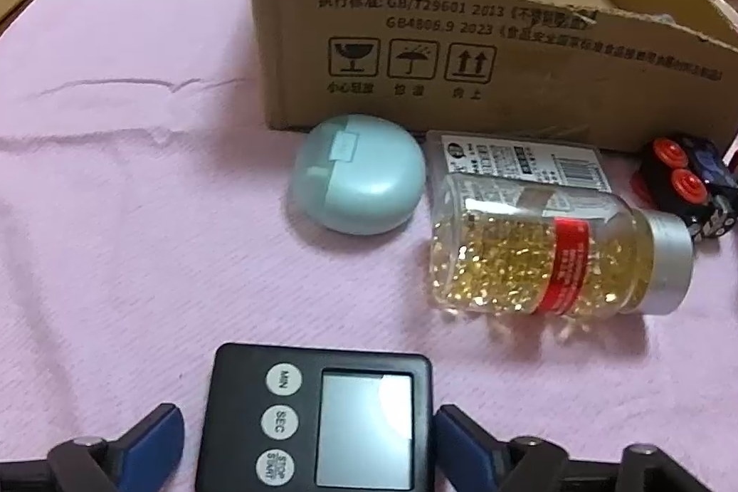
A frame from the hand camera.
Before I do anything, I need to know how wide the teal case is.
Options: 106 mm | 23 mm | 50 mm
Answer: 50 mm
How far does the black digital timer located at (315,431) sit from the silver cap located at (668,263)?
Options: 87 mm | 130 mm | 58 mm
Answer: 130 mm
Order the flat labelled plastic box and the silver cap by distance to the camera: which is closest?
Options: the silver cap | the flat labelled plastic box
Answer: the silver cap
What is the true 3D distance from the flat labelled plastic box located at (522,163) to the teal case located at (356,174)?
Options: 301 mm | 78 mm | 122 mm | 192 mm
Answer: 78 mm
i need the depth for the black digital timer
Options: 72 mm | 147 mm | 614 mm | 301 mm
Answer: 147 mm
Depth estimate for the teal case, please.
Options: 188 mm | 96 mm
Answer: 188 mm
